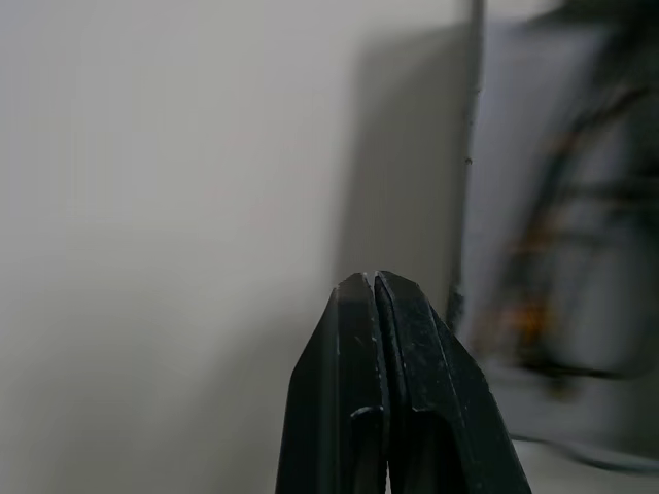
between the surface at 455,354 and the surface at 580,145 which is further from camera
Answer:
the surface at 580,145
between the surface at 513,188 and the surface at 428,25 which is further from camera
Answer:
the surface at 428,25
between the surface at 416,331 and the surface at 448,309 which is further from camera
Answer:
the surface at 448,309
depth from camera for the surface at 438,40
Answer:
14.1 cm
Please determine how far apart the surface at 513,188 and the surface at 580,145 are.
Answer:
2.6 cm
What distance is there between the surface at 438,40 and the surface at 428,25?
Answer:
0.8 cm
